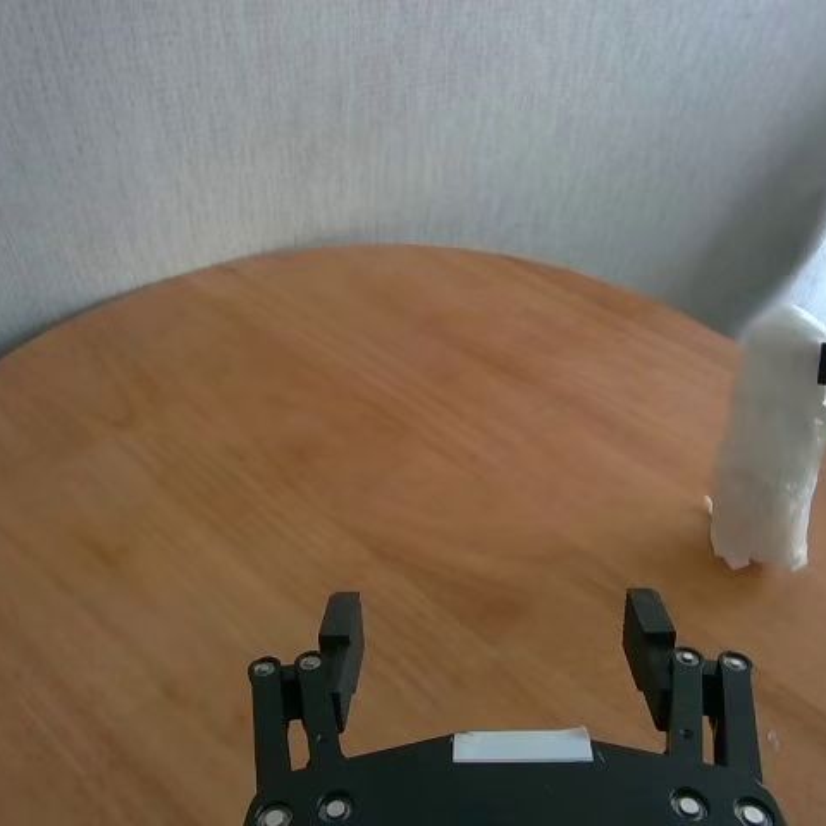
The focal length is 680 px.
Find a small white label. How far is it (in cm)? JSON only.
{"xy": [517, 745], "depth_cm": 11.3}
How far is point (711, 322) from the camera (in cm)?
114.3
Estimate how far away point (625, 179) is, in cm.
75.1
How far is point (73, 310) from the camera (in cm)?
46.2
